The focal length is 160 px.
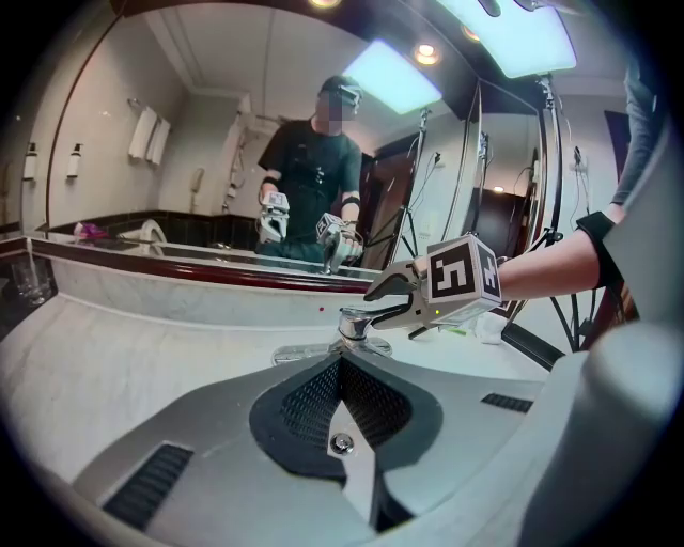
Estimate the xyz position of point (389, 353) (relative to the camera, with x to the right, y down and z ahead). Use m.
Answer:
(0.120, 0.196, 0.348)

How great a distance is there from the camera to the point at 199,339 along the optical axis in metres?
0.23

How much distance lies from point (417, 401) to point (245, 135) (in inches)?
96.78

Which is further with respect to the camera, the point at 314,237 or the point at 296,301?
the point at 314,237

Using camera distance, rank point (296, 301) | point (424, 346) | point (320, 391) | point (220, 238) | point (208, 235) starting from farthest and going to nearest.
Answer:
point (220, 238) > point (208, 235) > point (424, 346) > point (296, 301) > point (320, 391)

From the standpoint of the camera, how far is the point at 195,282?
232 millimetres

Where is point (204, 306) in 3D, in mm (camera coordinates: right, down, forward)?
(-259, 68, 254)

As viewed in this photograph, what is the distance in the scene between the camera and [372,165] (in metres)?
1.73

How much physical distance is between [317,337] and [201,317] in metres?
0.25

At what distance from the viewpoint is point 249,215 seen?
6.091 feet

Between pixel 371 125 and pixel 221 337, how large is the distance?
2.16 meters

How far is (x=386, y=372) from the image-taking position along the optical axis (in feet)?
0.24

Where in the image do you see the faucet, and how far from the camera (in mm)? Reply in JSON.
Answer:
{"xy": [358, 324], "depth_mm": 267}

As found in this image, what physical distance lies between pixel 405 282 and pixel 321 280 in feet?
0.57

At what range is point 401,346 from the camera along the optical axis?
384mm

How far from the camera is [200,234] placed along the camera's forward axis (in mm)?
1296

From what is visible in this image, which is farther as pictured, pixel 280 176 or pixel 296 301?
pixel 280 176

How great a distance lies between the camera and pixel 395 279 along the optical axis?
25.1 centimetres
